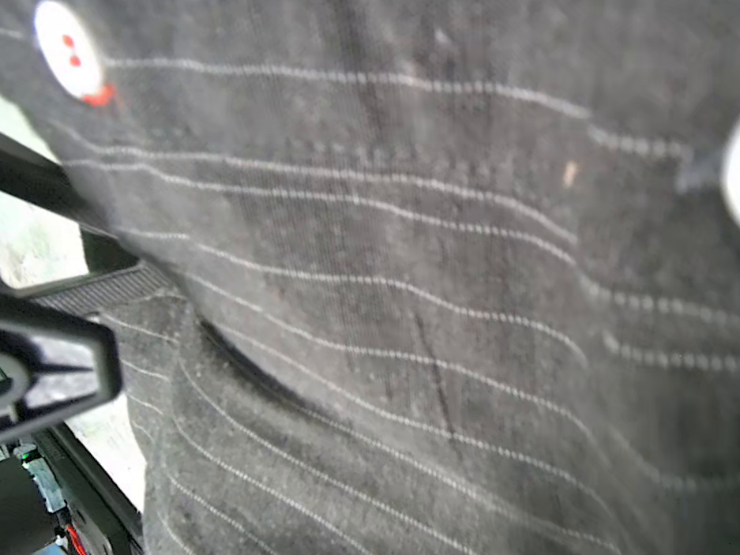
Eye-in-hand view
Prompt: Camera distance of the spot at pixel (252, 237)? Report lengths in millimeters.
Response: 105

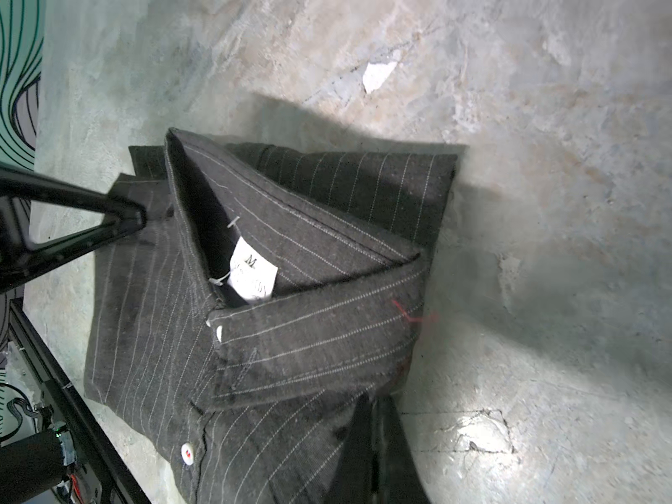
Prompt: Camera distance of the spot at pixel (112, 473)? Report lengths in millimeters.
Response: 357

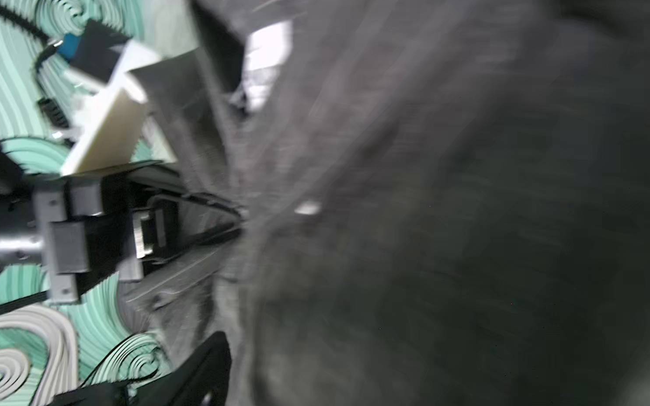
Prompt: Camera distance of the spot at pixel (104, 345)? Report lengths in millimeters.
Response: 666

